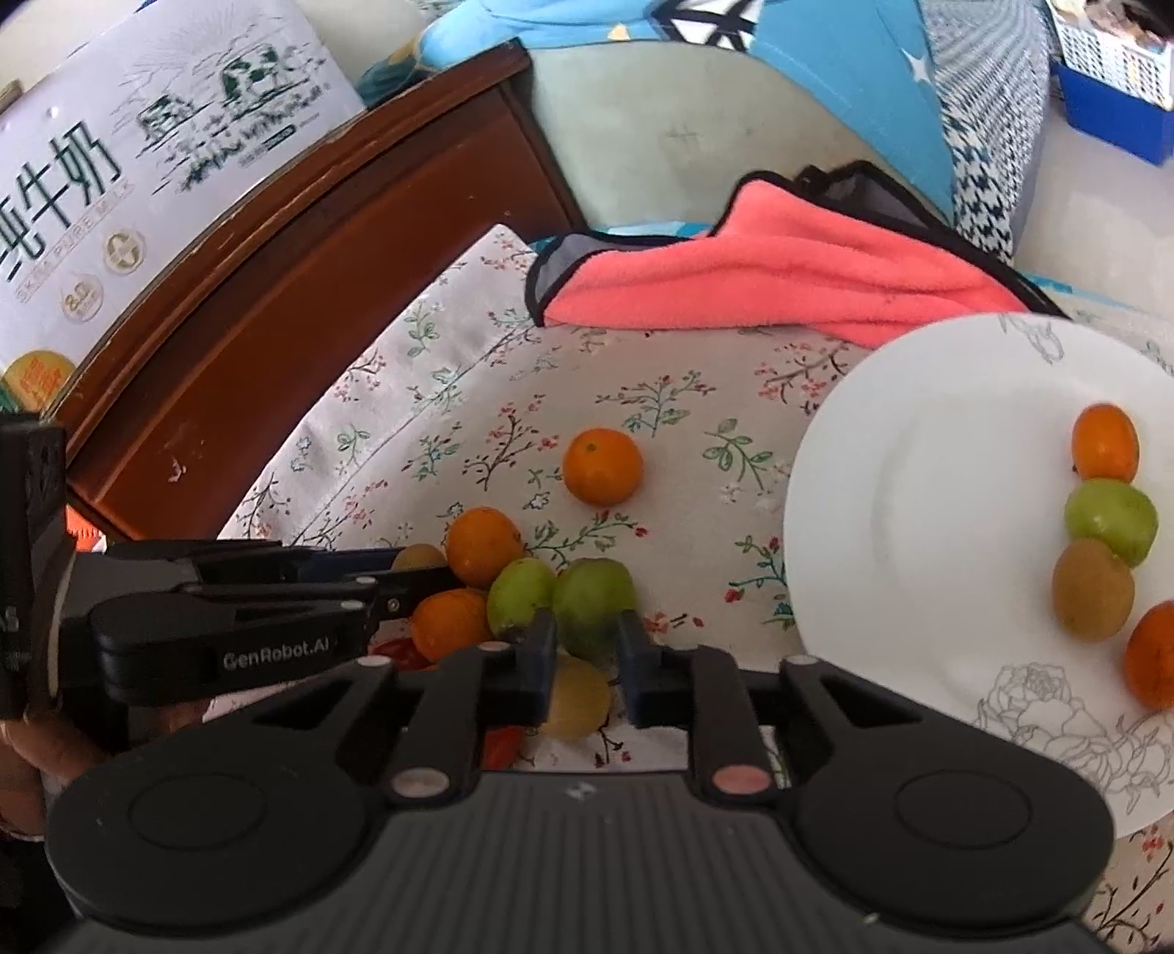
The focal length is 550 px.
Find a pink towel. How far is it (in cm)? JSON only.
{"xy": [784, 260], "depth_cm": 24.0}
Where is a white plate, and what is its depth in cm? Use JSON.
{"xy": [931, 481], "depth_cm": 16.5}
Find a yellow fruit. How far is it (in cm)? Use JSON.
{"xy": [580, 697], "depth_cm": 15.9}
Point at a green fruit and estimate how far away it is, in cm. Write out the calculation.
Pixel: (523, 588)
Opposite edges: (488, 621), (549, 567)
Apparent span = √((549 - 488)² + (621 - 567)²) = 81 px
True span ≈ 2.9 cm
Distance from the camera = focal length × true span / apparent span = 550 × 2.9 / 81 = 19.7 cm
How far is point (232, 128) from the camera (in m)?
0.27
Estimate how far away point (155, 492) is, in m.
0.29
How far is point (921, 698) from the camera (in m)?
0.12
